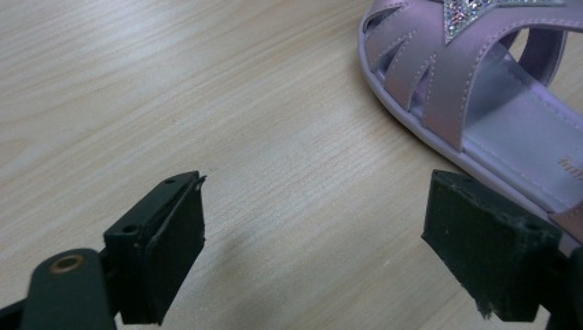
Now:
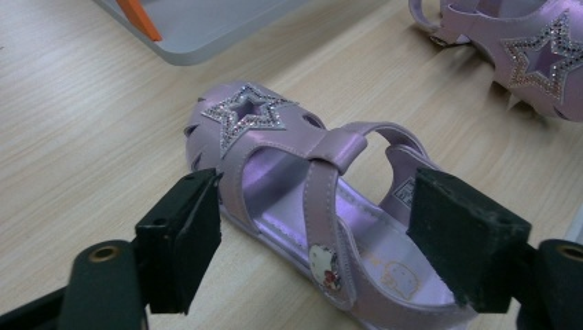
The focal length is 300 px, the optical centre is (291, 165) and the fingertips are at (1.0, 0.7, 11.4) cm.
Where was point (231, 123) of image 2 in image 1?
[462, 1]
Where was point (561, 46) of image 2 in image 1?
out of view
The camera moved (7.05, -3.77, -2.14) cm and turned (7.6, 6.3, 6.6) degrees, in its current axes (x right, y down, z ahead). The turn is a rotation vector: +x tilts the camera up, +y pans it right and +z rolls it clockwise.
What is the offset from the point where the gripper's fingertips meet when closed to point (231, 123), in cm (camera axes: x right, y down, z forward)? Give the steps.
Same point in image 1: (462, 1)
Lens distortion: small
Corrected for the turn = (462, 1) rotated by (-7.6, -6.3, -6.6) degrees = (397, 41)
Shift in x = 397 - 231 = 166 px
Pixels from centre = 397 - 291 = 106 px
Depth = (focal length · move right - pixels from centre · move ahead) / shift = (300 · 7.05 - 106 · (-2.14)) / 166 = (2115 - (-226.84)) / 166 = 2341.84 / 166 = 14.1 cm
Right of the camera = (x - centre x) · depth / focal length = (231 - 291) · 14.1 / 300 = -2.8 cm
Down from the camera = (y - centre y) · depth / focal length = (123 - 165) · 14.1 / 300 = -2.0 cm
Offset = (right, down, depth) - fingertips = (-2.8, -2.0, 14.1) - (1.0, 0.7, 11.4) = (-3.8, -2.7, 2.7) cm
Would the fingertips close on that exact spot? no
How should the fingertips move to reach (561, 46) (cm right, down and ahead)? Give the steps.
Same point in image 1: out of view, so can't triangulate
Depth ≈ 16.7 cm
Right of the camera ≈ 15.2 cm
Down from the camera ≈ -6.7 cm
Offset = (right, down, depth) - fingertips = (15.2, -6.7, 16.7) - (1.0, 0.7, 11.4) = (14.2, -7.4, 5.3) cm
Would the fingertips close on that exact spot? no
